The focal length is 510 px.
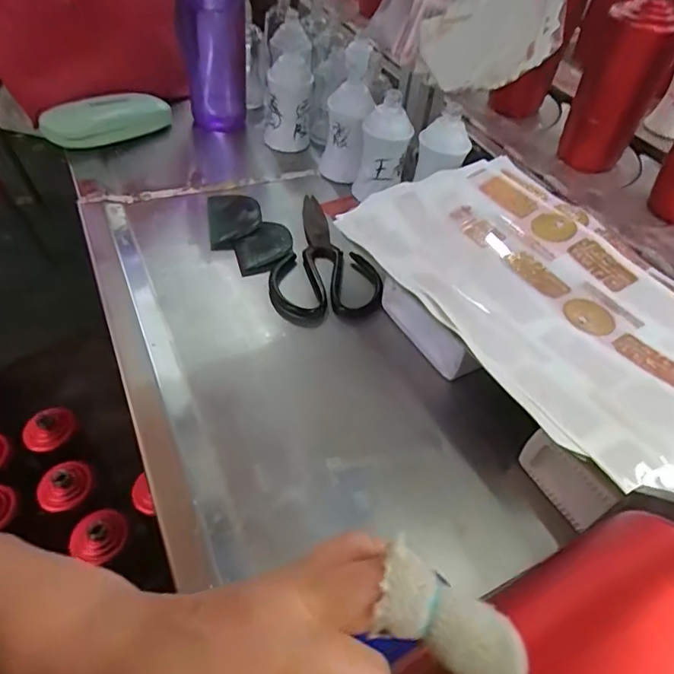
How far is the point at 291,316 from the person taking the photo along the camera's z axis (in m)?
0.460

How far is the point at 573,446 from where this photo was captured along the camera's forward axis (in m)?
0.317

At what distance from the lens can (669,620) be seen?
195mm

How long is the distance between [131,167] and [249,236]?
21.8 centimetres

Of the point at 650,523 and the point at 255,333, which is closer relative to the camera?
the point at 650,523

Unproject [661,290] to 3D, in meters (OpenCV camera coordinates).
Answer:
(0.276, -0.039, 0.437)

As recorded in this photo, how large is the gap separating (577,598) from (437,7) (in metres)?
0.456

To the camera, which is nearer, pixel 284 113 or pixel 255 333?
pixel 255 333

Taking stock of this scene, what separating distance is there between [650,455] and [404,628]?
23.0cm

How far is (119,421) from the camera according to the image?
3.661ft

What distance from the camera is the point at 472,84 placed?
20.09 inches

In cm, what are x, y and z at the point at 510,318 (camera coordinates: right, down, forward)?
(13.8, -1.5, 40.9)

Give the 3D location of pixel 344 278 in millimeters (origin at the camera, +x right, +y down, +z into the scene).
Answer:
(8, -59, 519)

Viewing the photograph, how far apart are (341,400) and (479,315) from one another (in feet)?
0.452

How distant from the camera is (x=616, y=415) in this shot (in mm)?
345

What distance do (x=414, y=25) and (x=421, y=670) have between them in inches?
19.05

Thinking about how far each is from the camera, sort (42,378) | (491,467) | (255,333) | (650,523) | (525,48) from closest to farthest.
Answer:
(650,523) < (491,467) < (255,333) < (525,48) < (42,378)

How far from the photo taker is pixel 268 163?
657 mm

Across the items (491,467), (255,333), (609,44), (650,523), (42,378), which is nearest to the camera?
(650,523)

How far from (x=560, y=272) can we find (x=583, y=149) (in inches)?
10.47

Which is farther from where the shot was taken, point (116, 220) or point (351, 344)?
point (116, 220)

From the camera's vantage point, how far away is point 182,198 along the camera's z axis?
550mm

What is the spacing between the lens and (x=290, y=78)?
59.9 cm
